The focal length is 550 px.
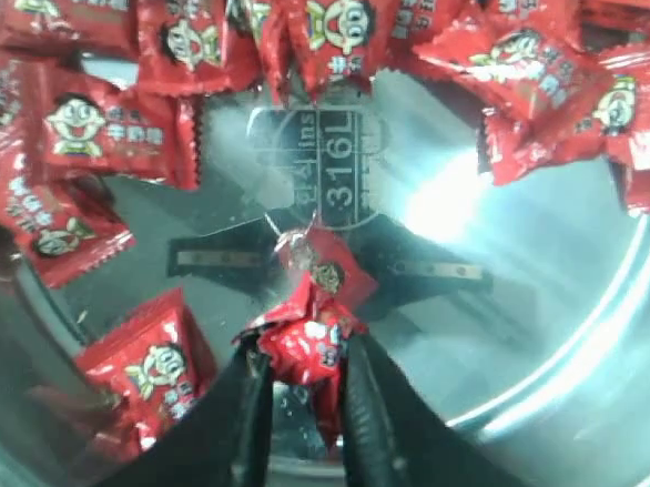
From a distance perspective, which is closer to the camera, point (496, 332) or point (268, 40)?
point (268, 40)

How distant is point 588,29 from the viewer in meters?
0.142

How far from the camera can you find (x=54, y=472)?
14.3cm

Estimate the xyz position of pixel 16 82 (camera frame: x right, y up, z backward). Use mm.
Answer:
(-76, 39, -133)

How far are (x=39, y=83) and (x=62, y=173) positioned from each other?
2.2 cm

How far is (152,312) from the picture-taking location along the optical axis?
0.518ft

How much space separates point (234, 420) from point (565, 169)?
0.403 feet

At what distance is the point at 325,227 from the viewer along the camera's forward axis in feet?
0.522

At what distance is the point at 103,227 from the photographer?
15.5cm

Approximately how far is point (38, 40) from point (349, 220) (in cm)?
9.3

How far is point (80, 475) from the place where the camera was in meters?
0.146

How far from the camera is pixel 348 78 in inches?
5.27

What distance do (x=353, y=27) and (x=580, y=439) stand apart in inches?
4.89

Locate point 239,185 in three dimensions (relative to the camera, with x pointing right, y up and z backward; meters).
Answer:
(-0.025, 0.017, -0.157)

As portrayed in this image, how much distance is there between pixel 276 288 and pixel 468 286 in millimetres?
57

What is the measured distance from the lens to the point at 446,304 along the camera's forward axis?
16.4cm

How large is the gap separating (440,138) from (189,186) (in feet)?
0.237

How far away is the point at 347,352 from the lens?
10.4 centimetres

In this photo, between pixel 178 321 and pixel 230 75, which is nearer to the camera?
pixel 230 75

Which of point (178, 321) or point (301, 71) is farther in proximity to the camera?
point (178, 321)

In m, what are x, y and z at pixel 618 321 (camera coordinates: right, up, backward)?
(0.083, -0.022, -0.159)
